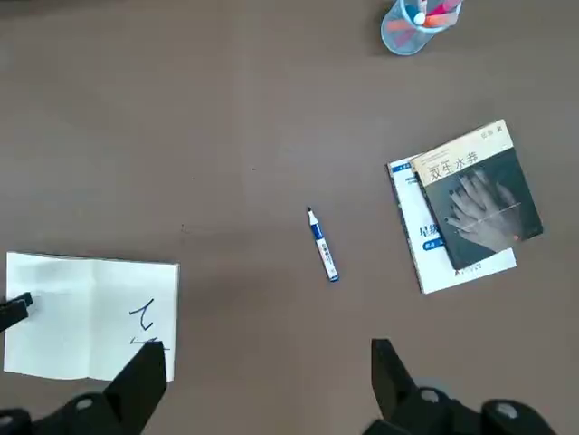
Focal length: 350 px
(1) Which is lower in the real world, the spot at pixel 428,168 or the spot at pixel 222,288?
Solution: spot at pixel 222,288
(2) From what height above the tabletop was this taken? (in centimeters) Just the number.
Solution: 60.8
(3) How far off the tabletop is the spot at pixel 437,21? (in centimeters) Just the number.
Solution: 10.0
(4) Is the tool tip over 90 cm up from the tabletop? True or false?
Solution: false
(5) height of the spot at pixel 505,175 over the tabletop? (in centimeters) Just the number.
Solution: 2.9
